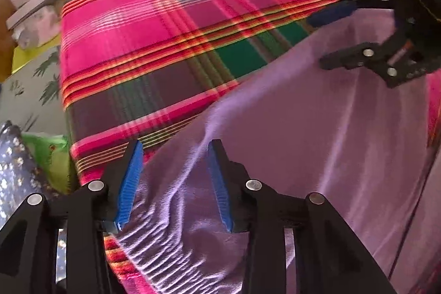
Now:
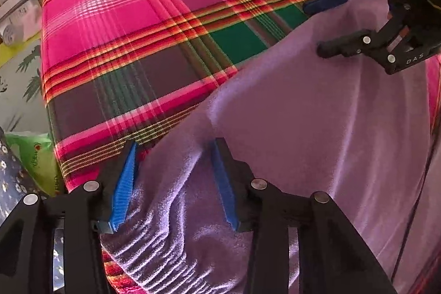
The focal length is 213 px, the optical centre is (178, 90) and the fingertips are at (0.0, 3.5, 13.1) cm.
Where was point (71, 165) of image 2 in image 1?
[86, 162]
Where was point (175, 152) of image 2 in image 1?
[177, 154]
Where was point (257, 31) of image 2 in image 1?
[259, 48]
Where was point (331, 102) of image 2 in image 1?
[329, 112]
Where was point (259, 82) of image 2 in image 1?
[258, 94]
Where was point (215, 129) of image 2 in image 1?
[214, 133]
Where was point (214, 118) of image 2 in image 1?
[214, 124]
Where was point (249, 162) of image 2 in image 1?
[245, 163]
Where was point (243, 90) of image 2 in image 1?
[243, 100]
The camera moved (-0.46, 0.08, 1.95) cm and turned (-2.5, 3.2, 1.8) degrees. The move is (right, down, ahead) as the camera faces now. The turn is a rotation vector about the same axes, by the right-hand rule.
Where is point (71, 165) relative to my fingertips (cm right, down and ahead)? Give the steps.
Match in image 1: (86, 162)
Lens distortion: too large to triangulate
Depth by eye: about 12.2 cm
Right of the camera: about -7.1 cm
Down from the camera: about 4.9 cm
Offset = (right, down, depth) - fingertips = (-7.1, 4.9, 12.2) - (0.0, 3.5, 13.1) = (-7.1, 1.4, -0.9) cm
Between the fingers? no
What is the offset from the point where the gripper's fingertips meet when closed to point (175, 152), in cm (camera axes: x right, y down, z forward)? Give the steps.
Match in image 1: (177, 154)
Lens distortion: small
Corrected for the turn = (177, 154) rotated by (2.5, -3.2, -1.8) degrees = (167, 144)
Disparity in x = 167 - 175 = -8 px, too small to triangulate
Depth by eye: about 11.3 cm
Right of the camera = (x - centre x) * depth / focal length = (175 - 178) * 11.3 / 213 = -0.2 cm
Down from the camera = (y - centre y) * depth / focal length = (152 - 90) * 11.3 / 213 = 3.3 cm
Offset = (right, down, depth) - fingertips = (-0.2, 3.3, 11.3) - (0.0, 3.5, 13.1) = (-0.2, -0.2, -1.8) cm
Between the fingers? yes
